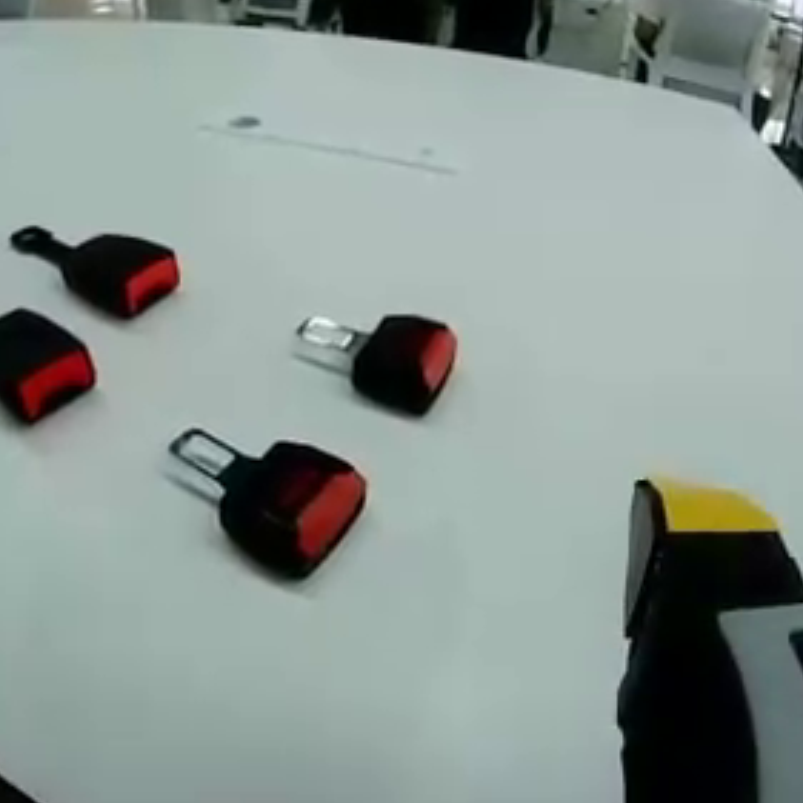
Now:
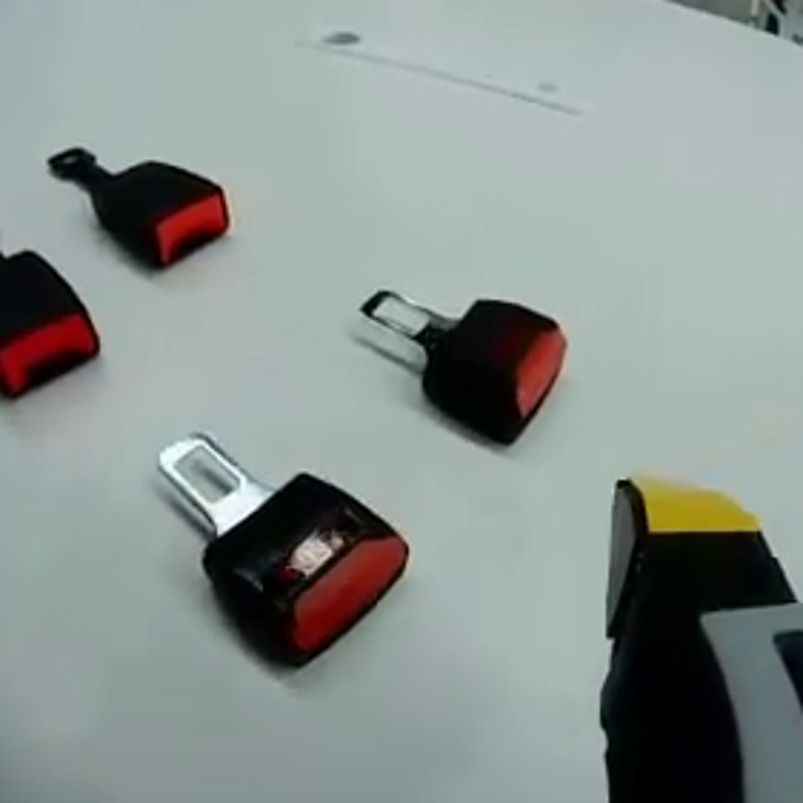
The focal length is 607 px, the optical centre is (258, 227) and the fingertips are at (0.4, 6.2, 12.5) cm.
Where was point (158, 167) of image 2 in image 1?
[113, 238]
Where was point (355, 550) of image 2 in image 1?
[329, 482]
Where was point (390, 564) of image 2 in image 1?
[356, 496]
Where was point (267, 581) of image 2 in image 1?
[275, 512]
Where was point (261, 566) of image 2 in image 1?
[267, 503]
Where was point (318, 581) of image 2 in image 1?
[308, 504]
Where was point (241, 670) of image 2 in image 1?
[260, 588]
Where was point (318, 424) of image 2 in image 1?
[278, 416]
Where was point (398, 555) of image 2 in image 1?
[361, 490]
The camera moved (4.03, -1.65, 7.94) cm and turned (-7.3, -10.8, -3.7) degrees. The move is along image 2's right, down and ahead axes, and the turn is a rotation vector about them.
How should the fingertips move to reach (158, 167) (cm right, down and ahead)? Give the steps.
Match in image 1: (113, 238)
Lens distortion: small
Corrected for the turn = (113, 238) rotated by (7.3, 10.8, 3.7) degrees = (232, 155)
Disparity in x = 232 − 158 = 74 px
Pixels from centre = 232 − 258 = -26 px
Depth = (focal length × move right − pixels from centre × move ahead) ÷ disparity = (607 × 4.03 − (-26) × 7.94) ÷ 74 = (2446.21 − (-206.44)) ÷ 74 = 2652.65 ÷ 74 = 35.8 cm
Right of the camera = (x − centre x) × depth ÷ focal length = (158 − 258) × 35.8 ÷ 607 = -5.9 cm
Down from the camera = (y − centre y) × depth ÷ focal length = (167 − 227) × 35.8 ÷ 607 = -3.5 cm
From the fingertips = (right, down, depth) − fingertips = (-5.9, -3.5, 35.8) − (0.4, 6.2, 12.5) = (-6.3, -9.7, 23.3) cm
Between the fingers? no
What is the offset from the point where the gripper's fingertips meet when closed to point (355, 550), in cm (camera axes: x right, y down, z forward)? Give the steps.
Match in image 1: (329, 482)
Lens distortion: too large to triangulate
Estimated depth ≈ 15.9 cm
Right of the camera ≈ 2.9 cm
Down from the camera ≈ 9.5 cm
From the fingertips = (right, down, depth) − fingertips = (2.9, 9.5, 15.9) − (0.4, 6.2, 12.5) = (2.5, 3.3, 3.4) cm
Between the fingers? no
